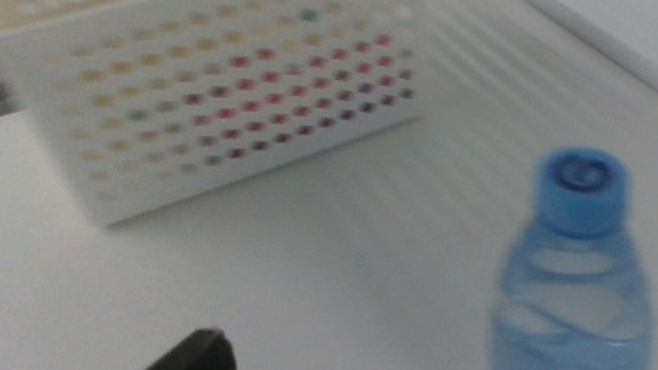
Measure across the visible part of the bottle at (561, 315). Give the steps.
Real size ≈ 6.3 cm
Edges: (493, 315), (651, 315)
Size in the image = 651 − 493 = 158 px
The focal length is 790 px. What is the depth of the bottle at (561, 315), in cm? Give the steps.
Distance from the camera = focal length × real size / size in the image = 790 × 6.3 / 158 = 31.5 cm
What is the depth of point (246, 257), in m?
0.483
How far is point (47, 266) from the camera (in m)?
0.480
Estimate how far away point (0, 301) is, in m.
0.461
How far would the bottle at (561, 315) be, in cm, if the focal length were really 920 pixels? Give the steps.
Distance from the camera = focal length × real size / size in the image = 920 × 6.3 / 158 = 36.7 cm
